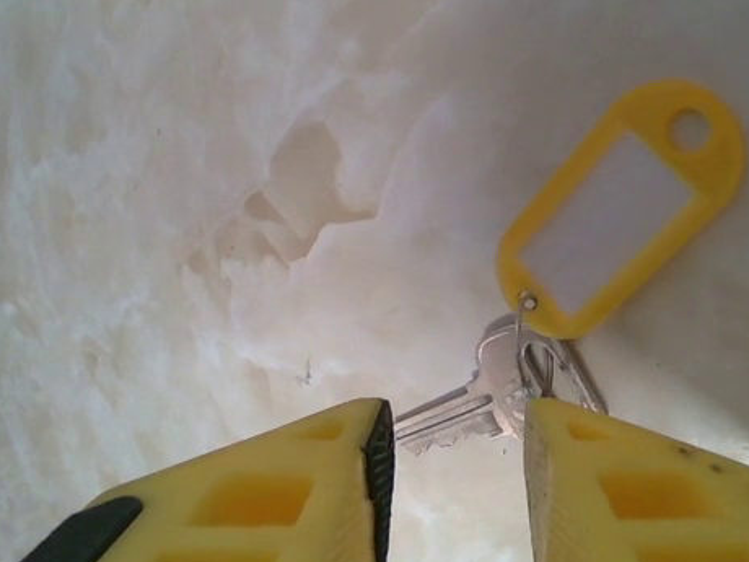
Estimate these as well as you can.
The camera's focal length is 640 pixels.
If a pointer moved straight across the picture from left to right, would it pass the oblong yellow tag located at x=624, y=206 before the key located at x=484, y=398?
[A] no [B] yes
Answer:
A
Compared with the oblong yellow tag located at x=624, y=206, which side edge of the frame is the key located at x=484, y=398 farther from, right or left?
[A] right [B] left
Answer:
A
